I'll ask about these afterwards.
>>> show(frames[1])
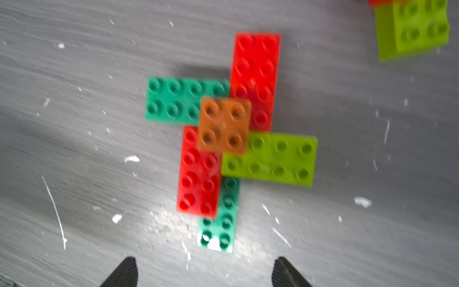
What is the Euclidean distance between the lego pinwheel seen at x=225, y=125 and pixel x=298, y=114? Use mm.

About 82mm apart.

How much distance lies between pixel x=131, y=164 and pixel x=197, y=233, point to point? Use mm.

They're about 92mm apart.

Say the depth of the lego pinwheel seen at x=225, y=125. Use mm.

Approximately 125mm.

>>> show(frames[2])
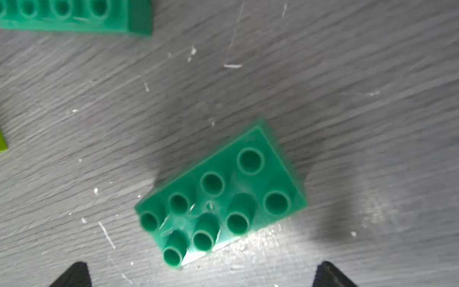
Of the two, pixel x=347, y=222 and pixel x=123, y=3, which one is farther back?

I'd go with pixel x=347, y=222.

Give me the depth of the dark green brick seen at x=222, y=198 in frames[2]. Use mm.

It's 98mm away.

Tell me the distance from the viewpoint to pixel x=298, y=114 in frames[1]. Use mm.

It's roughly 178mm from the lens.

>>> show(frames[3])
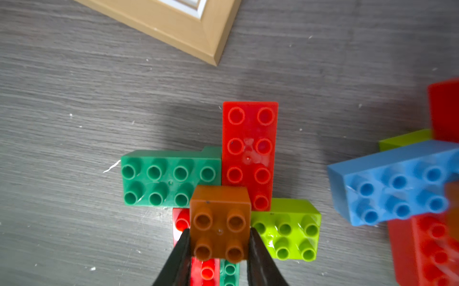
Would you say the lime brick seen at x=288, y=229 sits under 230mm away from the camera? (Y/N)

Y

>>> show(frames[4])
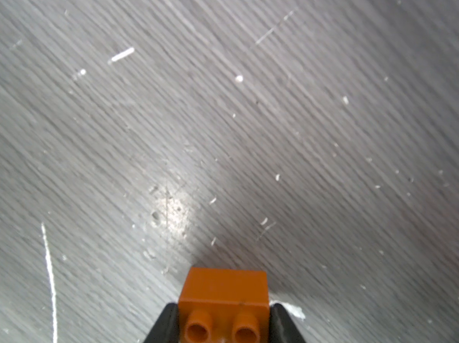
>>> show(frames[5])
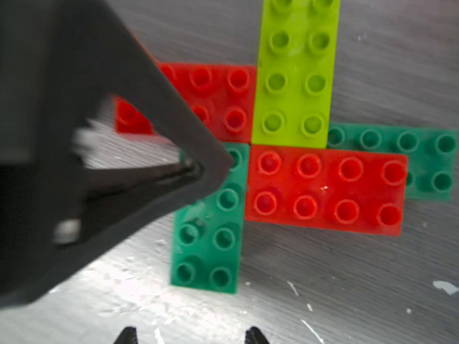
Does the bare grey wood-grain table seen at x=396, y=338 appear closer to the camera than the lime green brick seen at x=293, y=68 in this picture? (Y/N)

N

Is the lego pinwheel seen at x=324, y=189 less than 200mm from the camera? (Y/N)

Y

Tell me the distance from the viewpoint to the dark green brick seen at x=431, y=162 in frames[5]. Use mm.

I'd estimate 126mm.

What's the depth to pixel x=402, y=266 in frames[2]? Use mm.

Maybe 109mm.

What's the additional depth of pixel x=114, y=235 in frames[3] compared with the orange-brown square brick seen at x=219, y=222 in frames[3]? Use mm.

86mm.

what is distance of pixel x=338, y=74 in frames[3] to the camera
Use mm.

118mm, roughly.

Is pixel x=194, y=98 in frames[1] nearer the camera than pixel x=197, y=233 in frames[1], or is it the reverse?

It looks like pixel x=194, y=98 in frames[1] is nearer.

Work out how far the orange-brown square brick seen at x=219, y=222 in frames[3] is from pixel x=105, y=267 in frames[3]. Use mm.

Best guess: 180mm.

